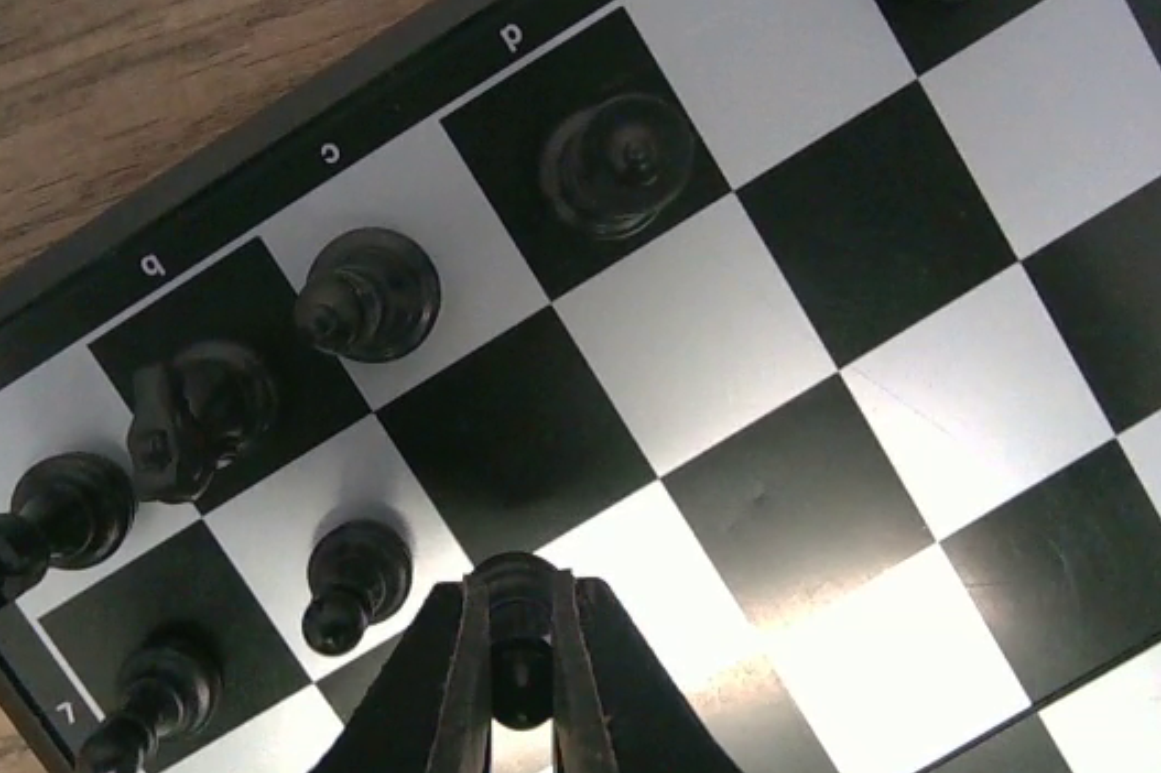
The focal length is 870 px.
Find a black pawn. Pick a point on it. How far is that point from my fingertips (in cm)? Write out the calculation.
Where the fingertips would meet: pixel (523, 630), depth ~ 9.5 cm
Black pawn: pixel (360, 567), depth ~ 12.6 cm
Forward = object depth - fingertip depth = 12.6 - 9.5 = 3.1 cm
Right of the fingertips ~ -2.4 cm
Down from the fingertips ~ 0.2 cm
Total distance = sqrt(forward**2 + right**2 + down**2) = sqrt(3.1**2 + (-2.4)**2 + 0.2**2) = 3.9 cm
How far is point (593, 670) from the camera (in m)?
0.07
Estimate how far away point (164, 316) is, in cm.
12.9
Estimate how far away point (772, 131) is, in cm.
12.7
